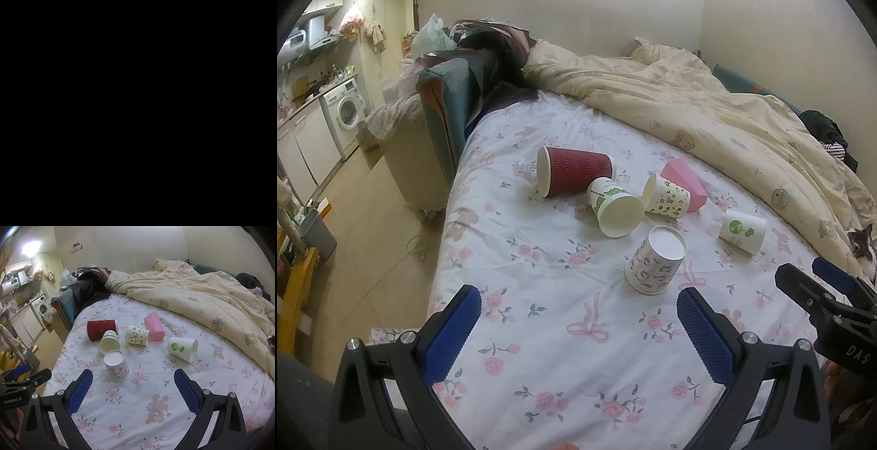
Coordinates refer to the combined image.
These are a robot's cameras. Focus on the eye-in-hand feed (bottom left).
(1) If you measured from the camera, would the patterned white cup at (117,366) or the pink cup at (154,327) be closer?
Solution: Closer: the patterned white cup
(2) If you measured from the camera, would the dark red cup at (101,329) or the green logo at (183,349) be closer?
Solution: Closer: the green logo
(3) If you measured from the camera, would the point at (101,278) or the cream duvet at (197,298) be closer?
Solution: Closer: the cream duvet at (197,298)
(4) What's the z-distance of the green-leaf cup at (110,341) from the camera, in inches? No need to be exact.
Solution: Looks like 13 inches.
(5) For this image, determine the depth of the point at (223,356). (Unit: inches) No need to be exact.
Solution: Somewhere near 10 inches.
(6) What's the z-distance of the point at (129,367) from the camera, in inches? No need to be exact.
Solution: 12 inches from the camera.
